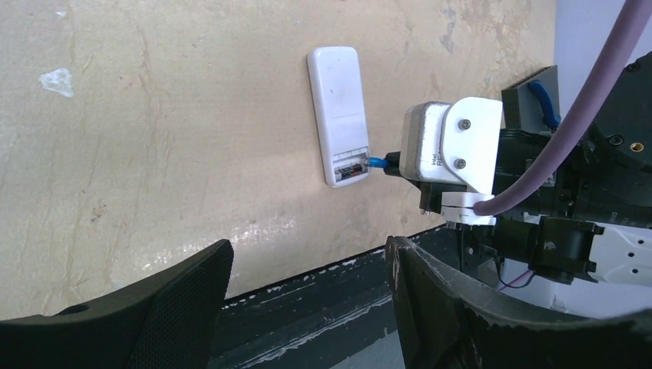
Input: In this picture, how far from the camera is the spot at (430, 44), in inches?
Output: It's about 16.3 in away.
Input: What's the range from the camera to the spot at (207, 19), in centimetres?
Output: 25.3 cm, roughly.
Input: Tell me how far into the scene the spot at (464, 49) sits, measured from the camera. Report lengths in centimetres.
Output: Approximately 45.9 cm.
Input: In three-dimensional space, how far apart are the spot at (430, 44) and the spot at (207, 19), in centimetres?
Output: roughly 27.9 cm
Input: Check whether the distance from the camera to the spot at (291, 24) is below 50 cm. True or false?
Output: true
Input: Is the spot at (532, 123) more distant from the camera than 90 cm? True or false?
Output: false
